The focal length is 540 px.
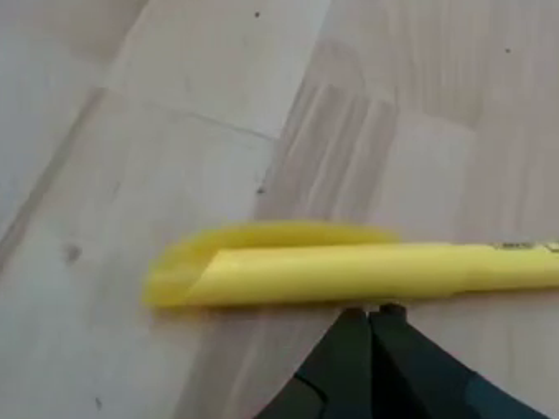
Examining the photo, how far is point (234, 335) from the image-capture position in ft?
0.343

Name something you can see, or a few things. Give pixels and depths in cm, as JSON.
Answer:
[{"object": "yellow highlighter", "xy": [439, 268], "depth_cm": 10.5}]

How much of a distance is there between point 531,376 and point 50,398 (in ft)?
0.308

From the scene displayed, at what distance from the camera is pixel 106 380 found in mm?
99

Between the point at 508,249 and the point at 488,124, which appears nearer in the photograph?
the point at 508,249

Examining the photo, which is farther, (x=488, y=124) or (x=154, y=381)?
(x=488, y=124)

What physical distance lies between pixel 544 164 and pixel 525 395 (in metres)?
0.058

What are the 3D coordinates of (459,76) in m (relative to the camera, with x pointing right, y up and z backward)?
(0.048, 0.035, -0.140)

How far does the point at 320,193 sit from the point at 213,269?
0.032 meters

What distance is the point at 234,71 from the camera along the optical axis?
0.136 metres

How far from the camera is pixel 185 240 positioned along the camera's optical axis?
0.111m

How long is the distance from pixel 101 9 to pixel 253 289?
8.8 cm

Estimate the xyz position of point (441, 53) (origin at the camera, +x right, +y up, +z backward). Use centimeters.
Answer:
(4.4, 4.2, -14.4)

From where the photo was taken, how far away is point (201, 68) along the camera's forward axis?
0.136m

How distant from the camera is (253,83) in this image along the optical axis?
0.134 metres

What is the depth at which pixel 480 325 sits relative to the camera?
109 mm

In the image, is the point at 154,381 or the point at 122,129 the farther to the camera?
the point at 122,129

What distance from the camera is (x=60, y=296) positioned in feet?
0.346
